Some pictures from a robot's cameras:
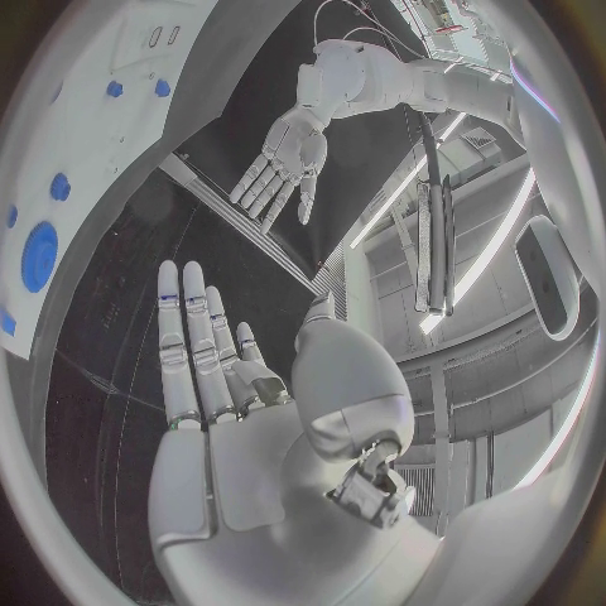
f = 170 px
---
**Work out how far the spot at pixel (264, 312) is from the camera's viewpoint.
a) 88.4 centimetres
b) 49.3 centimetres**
a)

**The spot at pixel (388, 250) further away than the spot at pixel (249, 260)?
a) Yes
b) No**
a)

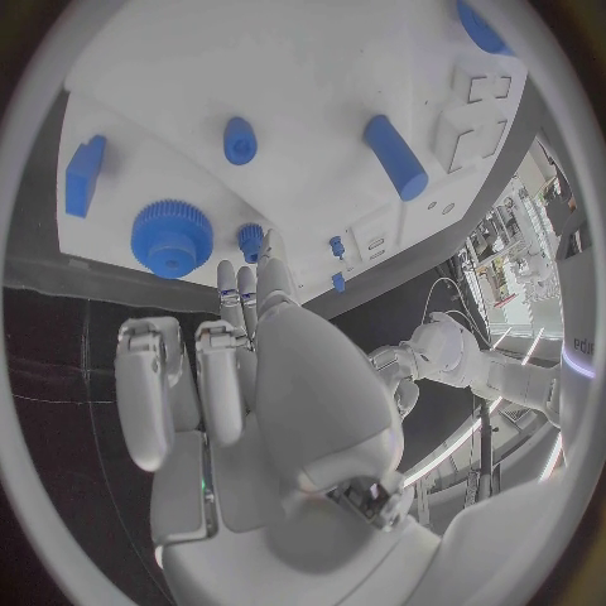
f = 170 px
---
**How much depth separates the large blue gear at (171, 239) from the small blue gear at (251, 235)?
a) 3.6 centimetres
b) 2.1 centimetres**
a)

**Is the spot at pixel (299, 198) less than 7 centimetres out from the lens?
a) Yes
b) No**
b)

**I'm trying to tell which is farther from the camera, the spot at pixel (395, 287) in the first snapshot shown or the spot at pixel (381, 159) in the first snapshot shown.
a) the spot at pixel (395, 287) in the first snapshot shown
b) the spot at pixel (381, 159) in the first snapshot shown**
a)

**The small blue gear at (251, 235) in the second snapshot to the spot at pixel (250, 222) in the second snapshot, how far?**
1.1 centimetres

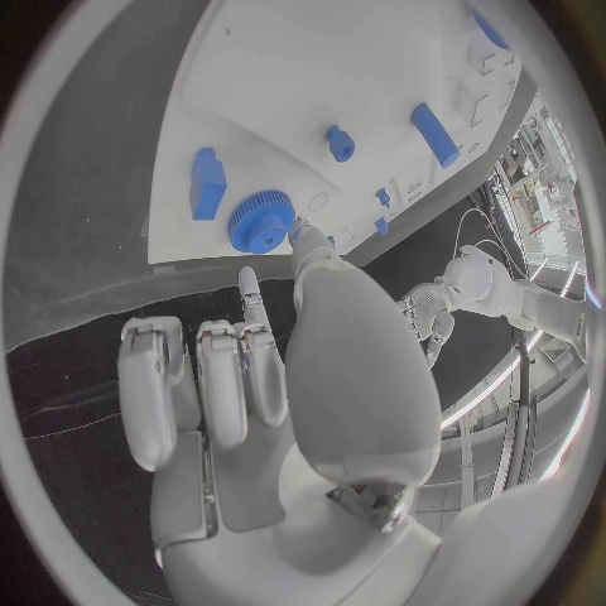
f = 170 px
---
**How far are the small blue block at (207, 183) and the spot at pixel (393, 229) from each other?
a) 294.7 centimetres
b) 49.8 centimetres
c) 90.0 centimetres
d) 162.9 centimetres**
b)

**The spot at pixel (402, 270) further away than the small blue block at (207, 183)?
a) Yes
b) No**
a)

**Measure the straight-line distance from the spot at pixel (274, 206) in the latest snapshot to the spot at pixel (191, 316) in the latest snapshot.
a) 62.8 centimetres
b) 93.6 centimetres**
a)

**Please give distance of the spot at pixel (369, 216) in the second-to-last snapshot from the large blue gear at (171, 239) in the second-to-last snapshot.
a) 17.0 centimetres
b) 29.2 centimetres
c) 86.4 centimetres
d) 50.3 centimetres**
a)

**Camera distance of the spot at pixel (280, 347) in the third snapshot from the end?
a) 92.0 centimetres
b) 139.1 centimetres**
a)

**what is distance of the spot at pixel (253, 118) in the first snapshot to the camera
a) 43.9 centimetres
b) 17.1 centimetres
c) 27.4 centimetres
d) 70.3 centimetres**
d)

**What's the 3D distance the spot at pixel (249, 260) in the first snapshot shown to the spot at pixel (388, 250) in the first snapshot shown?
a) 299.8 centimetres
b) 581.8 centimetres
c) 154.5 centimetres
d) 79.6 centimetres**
a)

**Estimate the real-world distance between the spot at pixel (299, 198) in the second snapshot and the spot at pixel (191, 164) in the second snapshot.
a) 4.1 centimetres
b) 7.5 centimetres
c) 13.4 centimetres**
b)

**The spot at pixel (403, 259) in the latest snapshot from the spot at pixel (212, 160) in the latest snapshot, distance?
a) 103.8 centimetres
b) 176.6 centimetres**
a)

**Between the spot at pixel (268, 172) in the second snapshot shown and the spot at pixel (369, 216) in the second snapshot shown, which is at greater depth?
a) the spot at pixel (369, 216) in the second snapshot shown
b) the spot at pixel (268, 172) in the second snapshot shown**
a)

